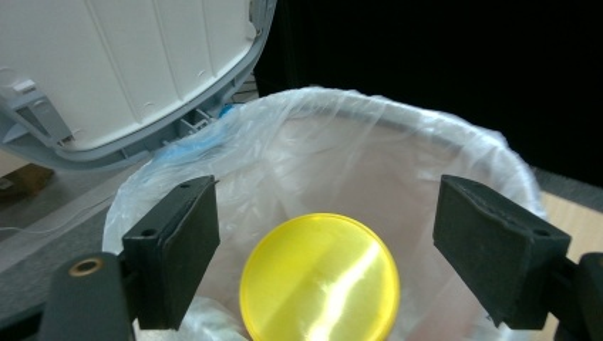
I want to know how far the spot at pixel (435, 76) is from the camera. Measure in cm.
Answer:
71.1 cm.
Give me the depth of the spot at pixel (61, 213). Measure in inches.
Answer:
59.4 in.
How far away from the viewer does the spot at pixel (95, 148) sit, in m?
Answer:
0.160 m.
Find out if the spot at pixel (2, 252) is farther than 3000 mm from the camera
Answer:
Nope.
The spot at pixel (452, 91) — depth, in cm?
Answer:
71.7 cm.
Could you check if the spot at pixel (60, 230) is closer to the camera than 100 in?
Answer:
Yep.
